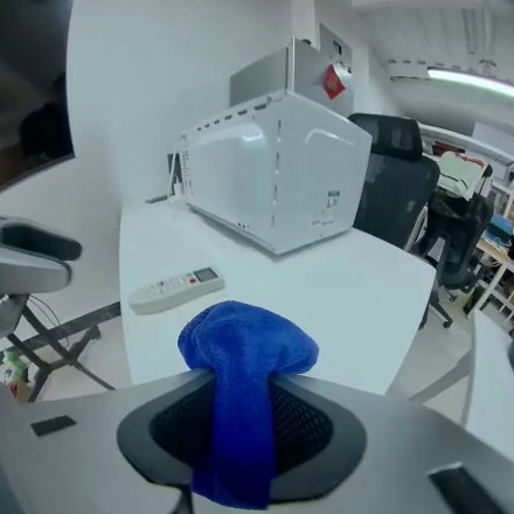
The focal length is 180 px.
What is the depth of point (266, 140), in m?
0.21
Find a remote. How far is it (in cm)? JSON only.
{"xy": [174, 287], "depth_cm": 22.1}
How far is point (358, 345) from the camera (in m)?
0.18
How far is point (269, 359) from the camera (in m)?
0.10
